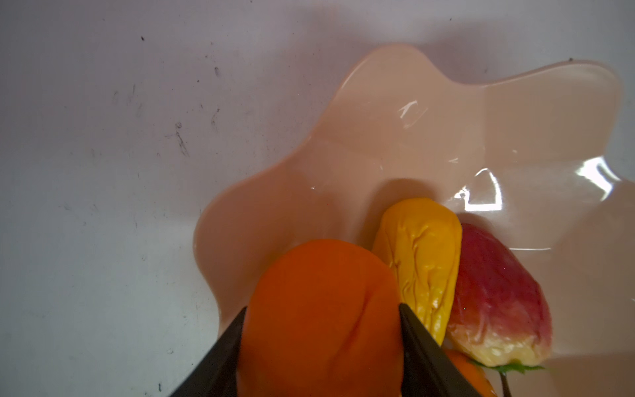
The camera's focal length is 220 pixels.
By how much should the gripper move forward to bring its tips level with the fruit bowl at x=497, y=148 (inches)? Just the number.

2.7

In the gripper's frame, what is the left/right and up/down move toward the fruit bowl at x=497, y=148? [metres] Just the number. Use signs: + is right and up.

+0.110, +0.051

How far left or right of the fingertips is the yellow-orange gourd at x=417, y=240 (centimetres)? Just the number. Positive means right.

+5.4

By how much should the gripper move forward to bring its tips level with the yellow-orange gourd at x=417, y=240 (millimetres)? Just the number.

35

